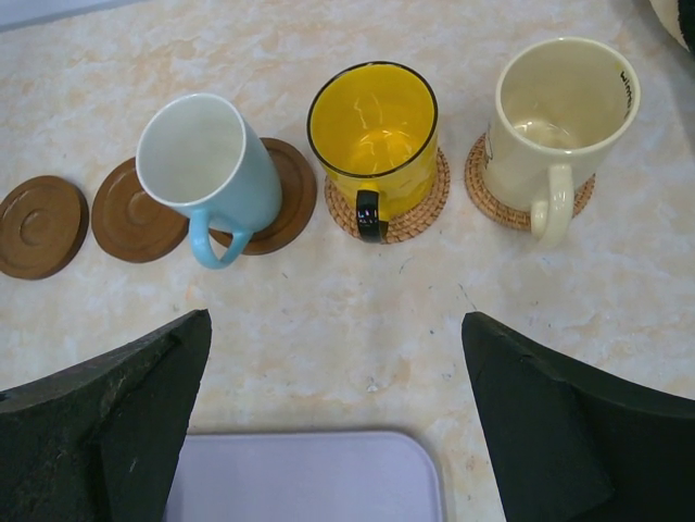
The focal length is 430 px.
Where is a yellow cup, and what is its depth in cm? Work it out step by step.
Position in the image: (373, 116)
Edges: (345, 71), (418, 202)
Apparent size = √((418 - 345)² + (202 - 71)²) = 150 px
Real size ≈ 10.9 cm
Distance = focal length · real size / apparent size = 430 · 10.9 / 150 = 31.2 cm
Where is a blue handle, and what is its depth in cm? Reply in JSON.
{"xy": [199, 228], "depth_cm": 27.5}
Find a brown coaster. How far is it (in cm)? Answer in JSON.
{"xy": [45, 214], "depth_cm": 43.0}
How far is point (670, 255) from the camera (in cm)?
30.9
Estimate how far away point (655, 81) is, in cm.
34.3
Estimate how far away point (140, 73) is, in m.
0.460
